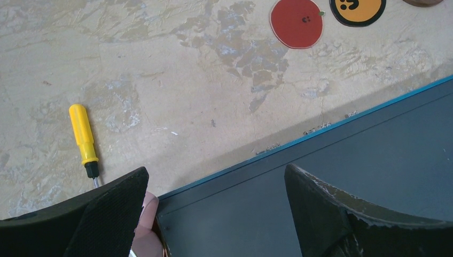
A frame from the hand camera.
Which side of the yellow handle is its far side from the gripper, left or right, as the camera sees it?

left

Would a person facing the camera need to reach to their left to get the yellow handle?

no

